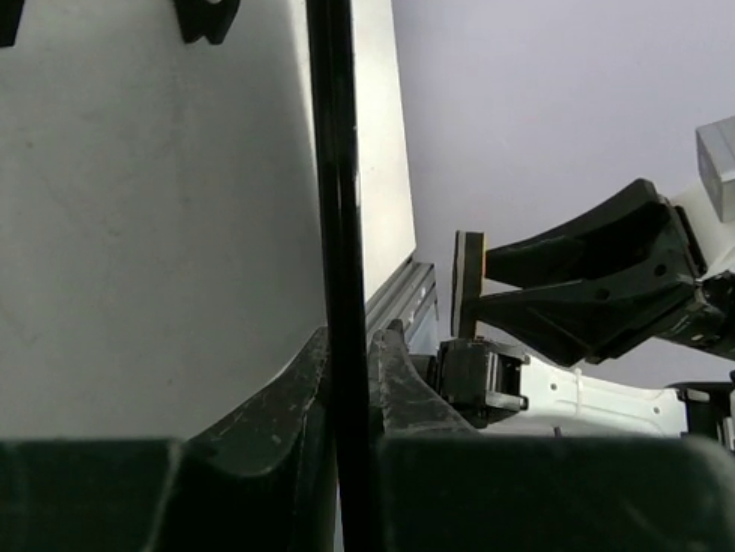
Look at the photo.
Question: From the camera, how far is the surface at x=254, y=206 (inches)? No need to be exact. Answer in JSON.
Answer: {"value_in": 16}

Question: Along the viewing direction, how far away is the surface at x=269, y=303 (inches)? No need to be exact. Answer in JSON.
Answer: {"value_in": 17}

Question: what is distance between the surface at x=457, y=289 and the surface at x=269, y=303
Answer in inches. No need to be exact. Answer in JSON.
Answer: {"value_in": 6}

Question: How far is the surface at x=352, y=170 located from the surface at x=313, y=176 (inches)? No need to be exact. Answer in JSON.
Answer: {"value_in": 17}

